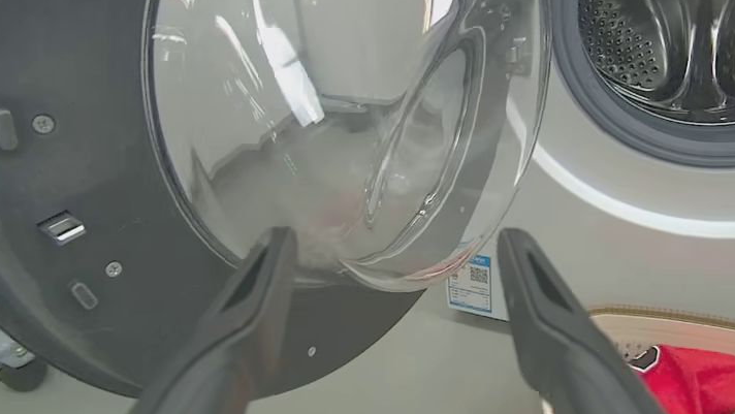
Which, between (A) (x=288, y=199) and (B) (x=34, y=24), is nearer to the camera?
(B) (x=34, y=24)

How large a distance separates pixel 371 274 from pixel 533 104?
0.610 feet

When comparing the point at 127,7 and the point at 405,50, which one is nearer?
the point at 127,7

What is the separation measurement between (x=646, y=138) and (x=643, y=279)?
0.171 metres

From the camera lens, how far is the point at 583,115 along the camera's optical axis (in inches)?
20.65

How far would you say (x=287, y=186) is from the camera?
262 millimetres

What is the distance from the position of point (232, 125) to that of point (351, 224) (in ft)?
0.273

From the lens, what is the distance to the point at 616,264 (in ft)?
1.875

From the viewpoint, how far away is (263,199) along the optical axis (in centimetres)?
26.1

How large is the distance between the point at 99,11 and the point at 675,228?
548mm

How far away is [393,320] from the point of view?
16.44 inches

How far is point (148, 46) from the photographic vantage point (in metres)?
0.221

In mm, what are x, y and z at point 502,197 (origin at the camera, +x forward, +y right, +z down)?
(360, 99, -6)

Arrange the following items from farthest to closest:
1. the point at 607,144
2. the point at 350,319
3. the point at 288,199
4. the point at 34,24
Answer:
the point at 607,144 → the point at 350,319 → the point at 288,199 → the point at 34,24

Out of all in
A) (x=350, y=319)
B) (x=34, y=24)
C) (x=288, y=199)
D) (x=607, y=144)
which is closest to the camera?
(x=34, y=24)

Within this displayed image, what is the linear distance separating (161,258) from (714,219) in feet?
1.744

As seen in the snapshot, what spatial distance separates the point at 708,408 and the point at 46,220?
0.576 m

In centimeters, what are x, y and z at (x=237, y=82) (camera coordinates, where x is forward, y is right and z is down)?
(24.0, -6.0, -5.8)

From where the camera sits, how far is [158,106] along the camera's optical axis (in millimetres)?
237

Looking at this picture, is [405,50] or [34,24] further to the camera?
[405,50]

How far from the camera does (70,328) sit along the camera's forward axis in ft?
0.747

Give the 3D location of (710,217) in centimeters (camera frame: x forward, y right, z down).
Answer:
(50.5, 36.6, 1.2)

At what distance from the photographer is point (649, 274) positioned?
0.557 metres
